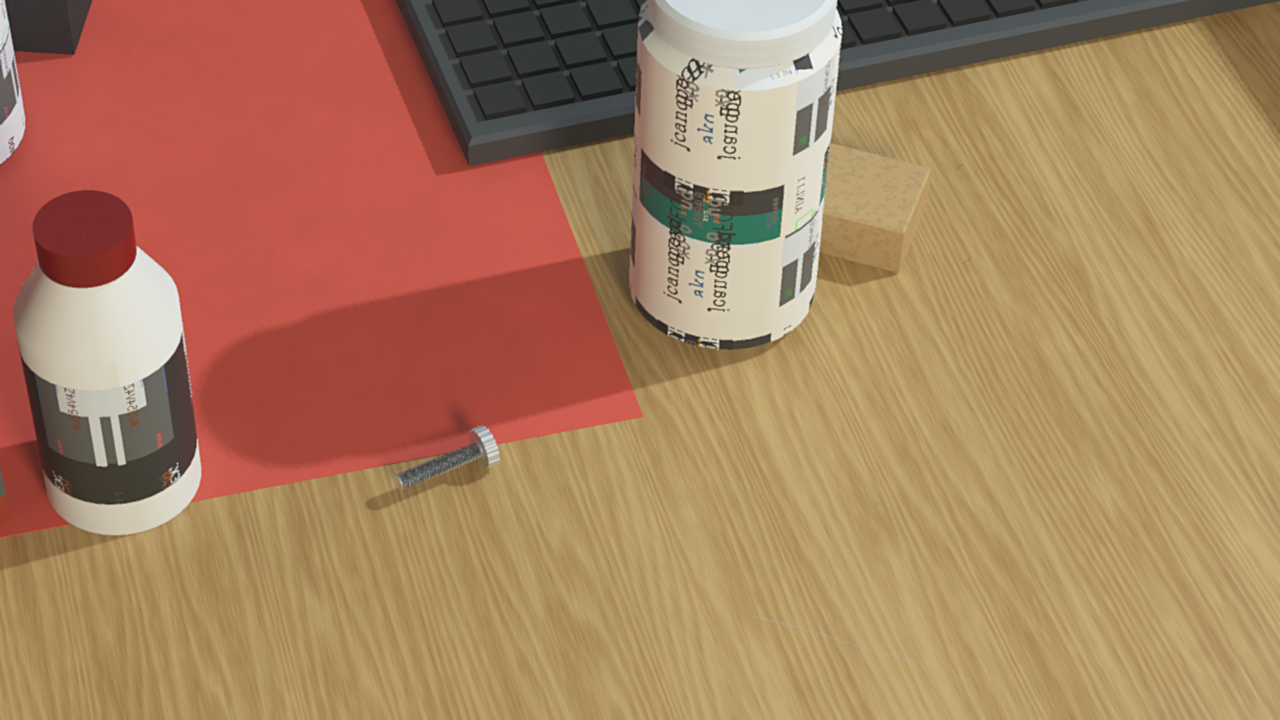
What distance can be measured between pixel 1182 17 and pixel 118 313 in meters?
0.47

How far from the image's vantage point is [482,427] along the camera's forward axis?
0.91m

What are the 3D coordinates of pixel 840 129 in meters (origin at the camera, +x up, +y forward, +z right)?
(0.088, 1.040, 0.077)

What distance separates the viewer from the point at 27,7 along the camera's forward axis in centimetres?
104.0

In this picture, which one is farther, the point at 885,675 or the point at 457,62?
the point at 457,62

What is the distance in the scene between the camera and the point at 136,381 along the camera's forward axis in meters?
0.84

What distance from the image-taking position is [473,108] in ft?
3.35

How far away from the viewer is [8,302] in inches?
37.85

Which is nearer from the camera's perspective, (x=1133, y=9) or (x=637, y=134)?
(x=637, y=134)

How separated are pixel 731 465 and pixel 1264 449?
18.3 cm

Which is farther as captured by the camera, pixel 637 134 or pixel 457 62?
pixel 457 62

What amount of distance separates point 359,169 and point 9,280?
13.6cm

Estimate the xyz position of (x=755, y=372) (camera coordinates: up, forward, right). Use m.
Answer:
(-0.004, 0.948, 0.040)

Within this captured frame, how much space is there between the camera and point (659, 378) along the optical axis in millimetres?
945

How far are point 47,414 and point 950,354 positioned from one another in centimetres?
31.3

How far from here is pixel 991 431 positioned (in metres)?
0.93

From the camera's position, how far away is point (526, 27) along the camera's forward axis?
105.0 cm

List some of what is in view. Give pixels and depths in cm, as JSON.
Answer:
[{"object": "bolt", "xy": [453, 459], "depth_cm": 90.3}]
